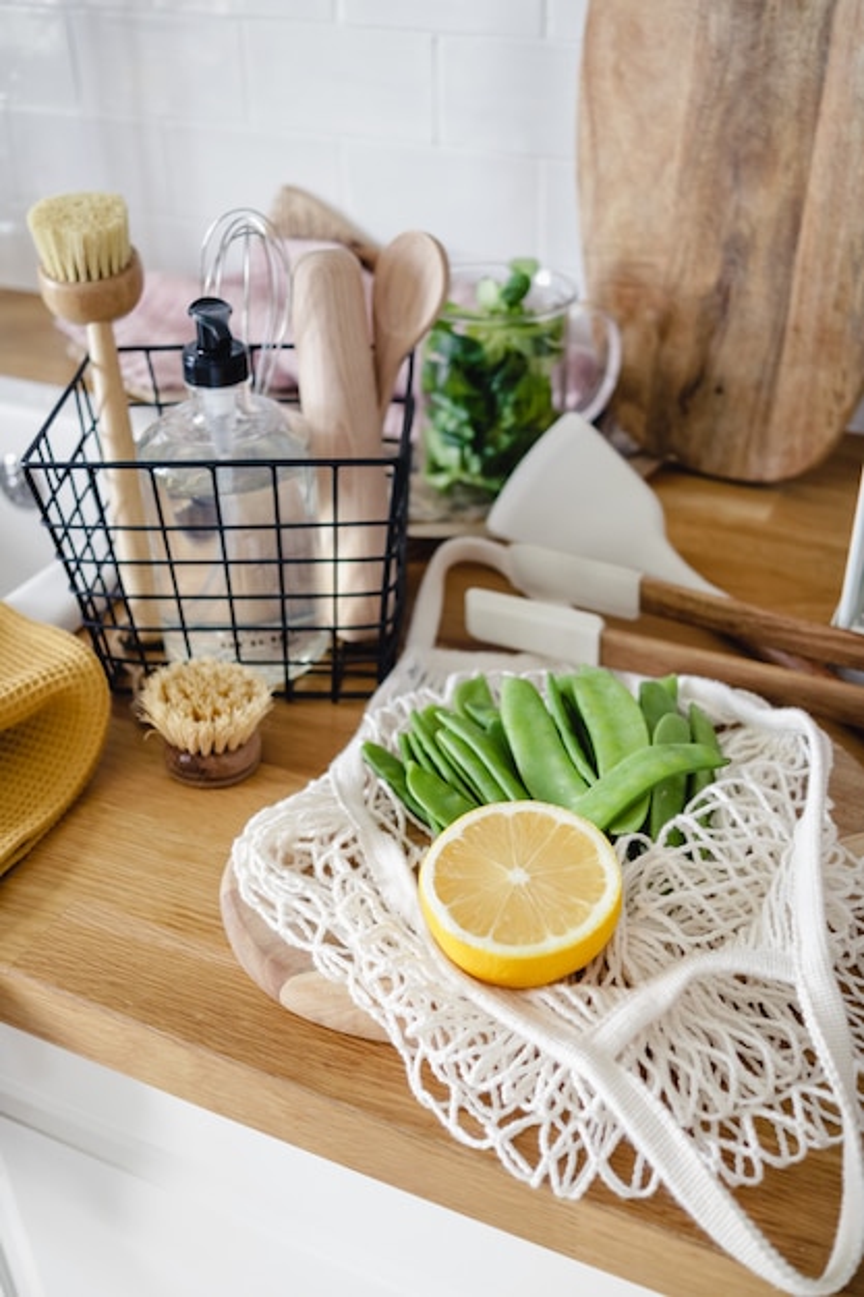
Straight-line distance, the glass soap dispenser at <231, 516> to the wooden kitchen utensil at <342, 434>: 7.4cm.
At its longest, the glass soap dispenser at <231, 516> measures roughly 20.2cm.
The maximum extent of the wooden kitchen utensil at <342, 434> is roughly 20.2cm.
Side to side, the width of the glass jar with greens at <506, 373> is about 10.6cm.
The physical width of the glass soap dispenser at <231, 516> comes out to 8.4cm.
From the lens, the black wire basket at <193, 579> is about 104.3cm away.
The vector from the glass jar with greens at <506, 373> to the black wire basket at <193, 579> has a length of 23.8cm.
